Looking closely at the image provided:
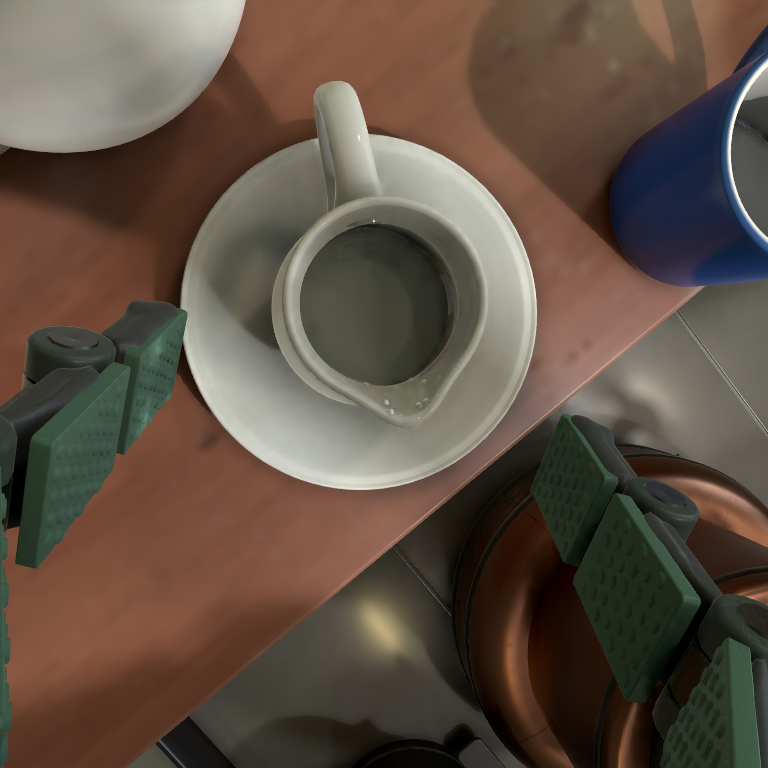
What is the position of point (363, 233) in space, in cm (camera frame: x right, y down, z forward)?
(-0.8, -6.0, 27.9)

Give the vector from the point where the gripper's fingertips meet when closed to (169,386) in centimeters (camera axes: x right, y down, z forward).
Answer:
(-4.9, -1.0, 0.5)

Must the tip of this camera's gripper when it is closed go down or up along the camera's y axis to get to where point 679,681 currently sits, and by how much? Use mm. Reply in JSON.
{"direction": "down", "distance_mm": 40}

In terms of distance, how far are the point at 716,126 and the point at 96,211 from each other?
0.243 m

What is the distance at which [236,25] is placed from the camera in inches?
9.81

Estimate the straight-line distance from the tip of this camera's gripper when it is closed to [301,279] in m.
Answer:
0.070

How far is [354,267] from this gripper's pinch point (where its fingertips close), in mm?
124

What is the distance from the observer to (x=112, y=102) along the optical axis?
22.5cm

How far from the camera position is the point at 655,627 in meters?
0.122

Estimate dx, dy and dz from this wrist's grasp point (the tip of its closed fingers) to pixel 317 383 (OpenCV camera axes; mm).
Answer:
(-20, -11, 82)

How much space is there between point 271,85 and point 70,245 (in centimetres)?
11.0

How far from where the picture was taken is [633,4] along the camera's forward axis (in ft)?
1.048

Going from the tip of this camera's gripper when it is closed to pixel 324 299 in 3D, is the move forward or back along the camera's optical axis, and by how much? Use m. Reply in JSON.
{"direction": "forward", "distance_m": 0.110}

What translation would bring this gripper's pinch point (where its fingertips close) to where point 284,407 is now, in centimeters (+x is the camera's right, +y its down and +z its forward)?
(-3.9, -0.1, 13.2)

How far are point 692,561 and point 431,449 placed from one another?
17.7 centimetres

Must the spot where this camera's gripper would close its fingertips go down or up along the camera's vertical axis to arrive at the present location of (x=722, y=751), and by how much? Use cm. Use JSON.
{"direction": "down", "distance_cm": 3.6}

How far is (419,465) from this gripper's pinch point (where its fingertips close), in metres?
0.136

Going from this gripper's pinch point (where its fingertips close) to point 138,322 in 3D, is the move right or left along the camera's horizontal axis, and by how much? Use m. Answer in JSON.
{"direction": "left", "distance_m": 0.050}

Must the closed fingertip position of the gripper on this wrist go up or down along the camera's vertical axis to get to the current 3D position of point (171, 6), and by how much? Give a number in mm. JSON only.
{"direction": "up", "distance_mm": 123}

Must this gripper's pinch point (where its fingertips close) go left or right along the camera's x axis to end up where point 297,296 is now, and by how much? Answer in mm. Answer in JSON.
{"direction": "left", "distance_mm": 23}
